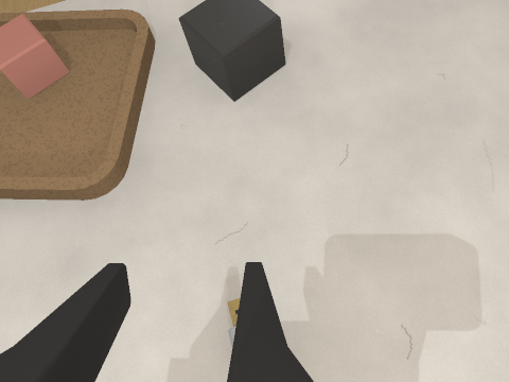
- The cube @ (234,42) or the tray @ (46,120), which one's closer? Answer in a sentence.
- Between the tray @ (46,120) and the cube @ (234,42), the one closer to the camera is the cube.
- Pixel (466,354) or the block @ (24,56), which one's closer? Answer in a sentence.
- Between the block @ (24,56) and pixel (466,354), the one closer to the camera is pixel (466,354).
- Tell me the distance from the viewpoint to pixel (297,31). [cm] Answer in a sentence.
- From the viewpoint of this photo, pixel (297,31) is 28.5 cm away.
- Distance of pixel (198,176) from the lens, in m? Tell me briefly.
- Pixel (198,176) appears at a camera distance of 0.250 m.
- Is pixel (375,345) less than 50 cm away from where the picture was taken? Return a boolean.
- True
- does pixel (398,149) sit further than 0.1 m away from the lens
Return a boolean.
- True
